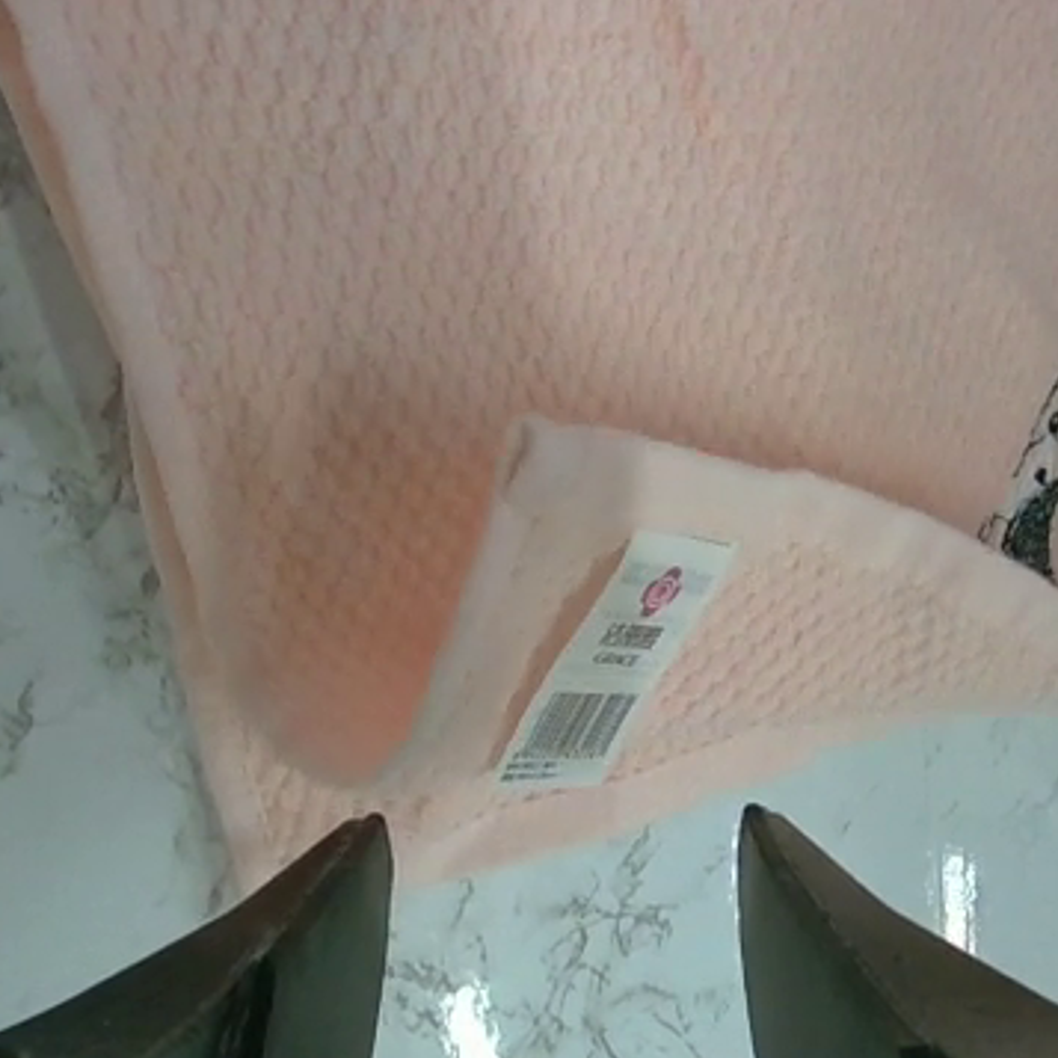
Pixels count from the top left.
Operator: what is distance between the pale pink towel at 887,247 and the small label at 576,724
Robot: around 11.2 cm
